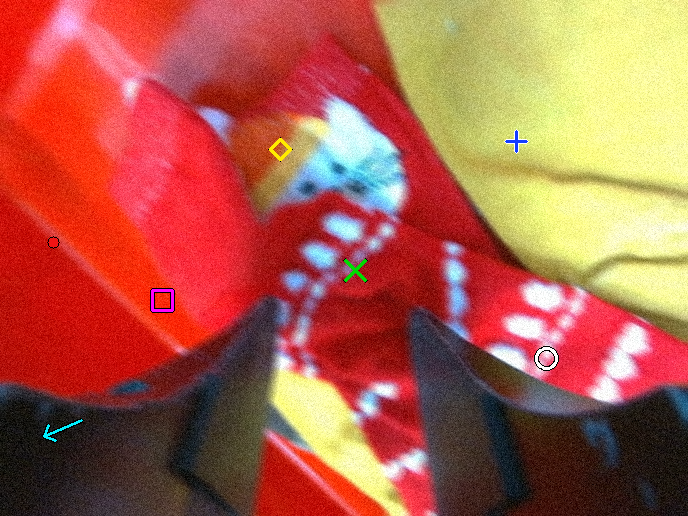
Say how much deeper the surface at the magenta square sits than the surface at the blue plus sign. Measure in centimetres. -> 5.8
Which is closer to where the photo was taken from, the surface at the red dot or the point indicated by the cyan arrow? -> point indicated by the cyan arrow
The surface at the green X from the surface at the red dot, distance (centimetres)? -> 14.4
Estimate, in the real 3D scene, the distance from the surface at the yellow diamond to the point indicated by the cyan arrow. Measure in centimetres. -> 13.0
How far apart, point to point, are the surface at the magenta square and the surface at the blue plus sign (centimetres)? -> 16.8
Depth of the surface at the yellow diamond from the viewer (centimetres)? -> 15.7
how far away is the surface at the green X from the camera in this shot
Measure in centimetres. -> 15.1
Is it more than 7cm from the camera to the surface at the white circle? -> yes
